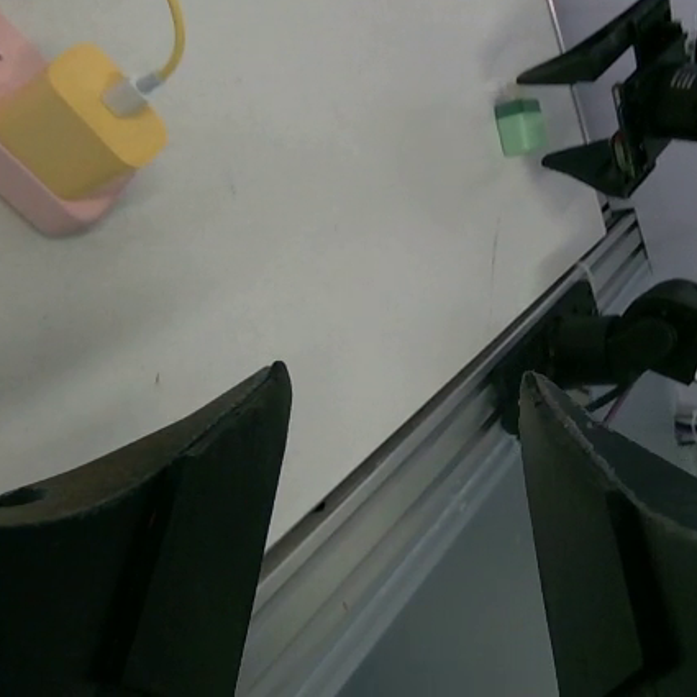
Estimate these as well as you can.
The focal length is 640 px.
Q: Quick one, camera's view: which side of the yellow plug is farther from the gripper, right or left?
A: left
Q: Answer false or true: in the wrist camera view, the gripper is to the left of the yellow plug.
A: false
